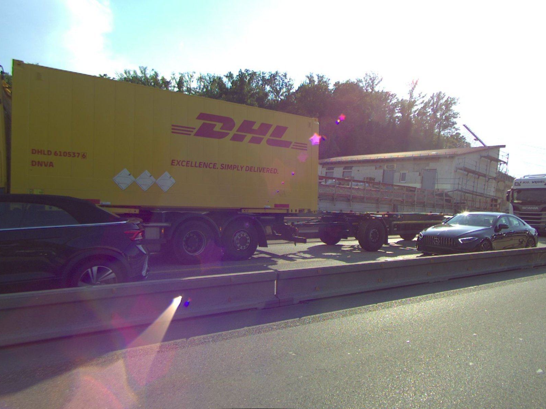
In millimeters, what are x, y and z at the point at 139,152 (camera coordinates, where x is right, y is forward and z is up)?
(-2972, 7378, 1122)

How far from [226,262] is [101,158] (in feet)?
11.7

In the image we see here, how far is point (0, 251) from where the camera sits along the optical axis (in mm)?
3992

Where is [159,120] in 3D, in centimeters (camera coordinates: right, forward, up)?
(-260, 761, 185)

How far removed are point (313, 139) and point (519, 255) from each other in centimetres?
639

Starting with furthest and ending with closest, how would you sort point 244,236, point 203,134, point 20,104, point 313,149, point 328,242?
point 328,242, point 313,149, point 244,236, point 203,134, point 20,104

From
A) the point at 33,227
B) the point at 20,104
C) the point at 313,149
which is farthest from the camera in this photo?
the point at 313,149

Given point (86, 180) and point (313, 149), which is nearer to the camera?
point (86, 180)

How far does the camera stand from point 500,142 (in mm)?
40498

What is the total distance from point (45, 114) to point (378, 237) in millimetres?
10221

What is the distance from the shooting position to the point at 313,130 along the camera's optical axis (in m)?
10.1

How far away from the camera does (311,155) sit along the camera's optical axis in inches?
394

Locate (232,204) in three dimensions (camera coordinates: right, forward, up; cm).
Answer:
(-104, 864, 1)

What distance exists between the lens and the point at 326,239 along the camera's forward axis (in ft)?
43.8

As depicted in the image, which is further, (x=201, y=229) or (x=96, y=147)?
(x=201, y=229)

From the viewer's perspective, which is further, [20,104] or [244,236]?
[244,236]

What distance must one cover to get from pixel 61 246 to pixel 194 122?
4544 mm

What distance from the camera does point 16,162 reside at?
6.16 m

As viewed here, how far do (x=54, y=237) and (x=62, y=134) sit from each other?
3162mm

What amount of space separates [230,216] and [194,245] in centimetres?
118

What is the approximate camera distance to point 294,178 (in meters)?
9.69

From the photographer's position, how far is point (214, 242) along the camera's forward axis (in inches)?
335

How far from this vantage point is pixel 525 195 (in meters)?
22.4
